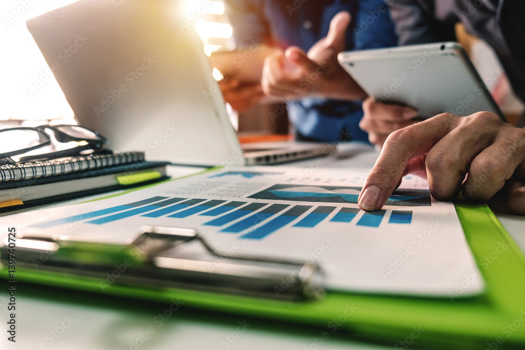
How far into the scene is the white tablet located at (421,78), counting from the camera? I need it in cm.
48 centimeters
